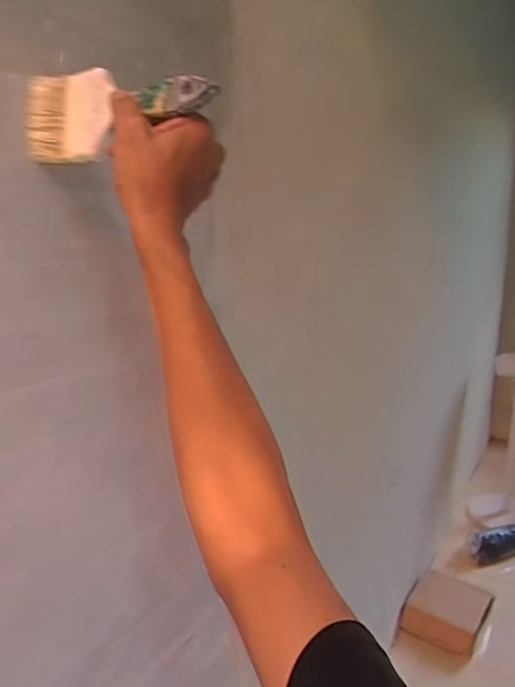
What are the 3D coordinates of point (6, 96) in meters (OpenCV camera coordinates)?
(-0.212, -0.209, 0.451)

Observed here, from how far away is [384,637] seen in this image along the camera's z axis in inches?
81.06

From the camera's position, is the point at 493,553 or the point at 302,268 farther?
the point at 493,553

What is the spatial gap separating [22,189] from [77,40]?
0.148m

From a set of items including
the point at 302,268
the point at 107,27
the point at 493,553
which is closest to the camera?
the point at 107,27

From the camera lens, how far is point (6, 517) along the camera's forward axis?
50.8 cm

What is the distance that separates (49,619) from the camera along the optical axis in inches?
22.18

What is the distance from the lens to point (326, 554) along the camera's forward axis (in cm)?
199.5

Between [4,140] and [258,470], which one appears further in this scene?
[4,140]

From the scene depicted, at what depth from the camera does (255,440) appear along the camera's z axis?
35.7cm

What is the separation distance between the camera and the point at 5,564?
1.663ft

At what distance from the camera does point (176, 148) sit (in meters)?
0.383

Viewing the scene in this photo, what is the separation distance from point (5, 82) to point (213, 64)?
27.3 centimetres

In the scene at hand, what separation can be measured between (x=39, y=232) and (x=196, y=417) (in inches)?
10.26

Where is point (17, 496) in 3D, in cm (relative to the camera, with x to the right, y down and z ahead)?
(-23.3, 14.9, 51.9)

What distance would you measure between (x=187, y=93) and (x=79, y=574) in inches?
19.80

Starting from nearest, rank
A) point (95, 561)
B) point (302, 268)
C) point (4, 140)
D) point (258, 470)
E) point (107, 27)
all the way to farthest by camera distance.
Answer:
point (258, 470)
point (4, 140)
point (107, 27)
point (95, 561)
point (302, 268)

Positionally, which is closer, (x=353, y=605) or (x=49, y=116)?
(x=49, y=116)

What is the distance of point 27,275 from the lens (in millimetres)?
496

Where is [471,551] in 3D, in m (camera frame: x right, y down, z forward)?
(0.969, 0.944, 2.417)

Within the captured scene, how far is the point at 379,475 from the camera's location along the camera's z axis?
1671mm

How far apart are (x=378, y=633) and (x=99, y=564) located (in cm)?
181.3

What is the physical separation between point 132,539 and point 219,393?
38.4 cm
